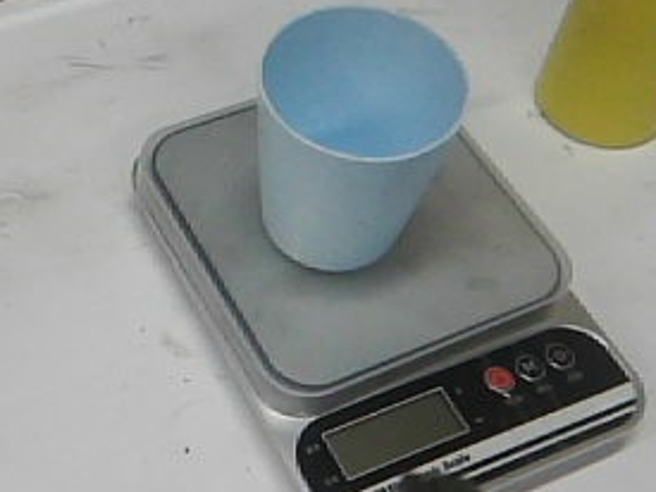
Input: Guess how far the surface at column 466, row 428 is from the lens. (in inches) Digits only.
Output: 18
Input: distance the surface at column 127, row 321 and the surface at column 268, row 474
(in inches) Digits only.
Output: 4
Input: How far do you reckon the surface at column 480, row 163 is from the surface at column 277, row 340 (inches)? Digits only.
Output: 5
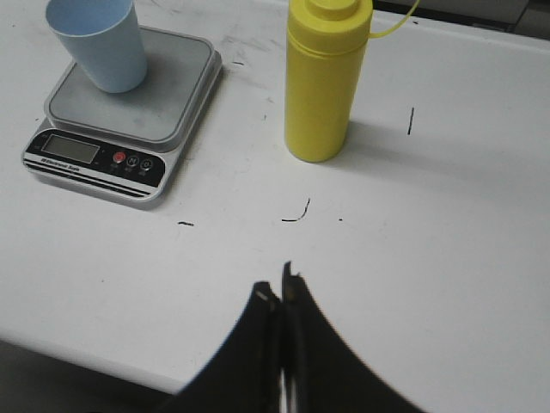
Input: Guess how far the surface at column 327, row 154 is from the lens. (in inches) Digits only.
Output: 17
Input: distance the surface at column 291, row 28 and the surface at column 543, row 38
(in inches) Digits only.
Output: 16
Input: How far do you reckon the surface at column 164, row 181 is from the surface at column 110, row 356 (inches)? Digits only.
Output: 6
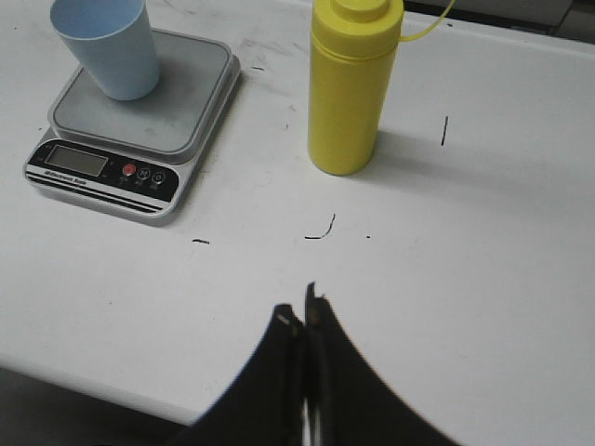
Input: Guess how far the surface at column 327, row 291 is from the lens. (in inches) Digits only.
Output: 15
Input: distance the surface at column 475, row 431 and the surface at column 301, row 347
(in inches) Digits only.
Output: 12
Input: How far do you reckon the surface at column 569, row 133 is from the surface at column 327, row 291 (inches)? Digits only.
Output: 12
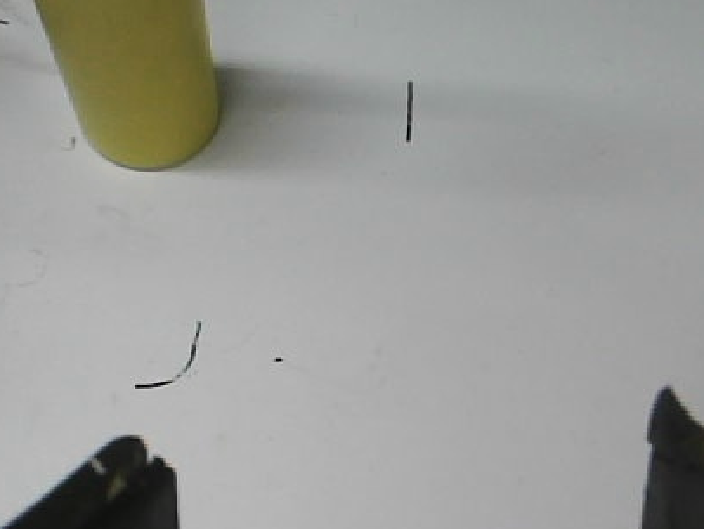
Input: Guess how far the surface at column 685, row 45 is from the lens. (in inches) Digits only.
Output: 18
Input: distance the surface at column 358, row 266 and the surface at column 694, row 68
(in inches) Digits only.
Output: 9
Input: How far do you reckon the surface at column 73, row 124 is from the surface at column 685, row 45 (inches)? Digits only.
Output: 12
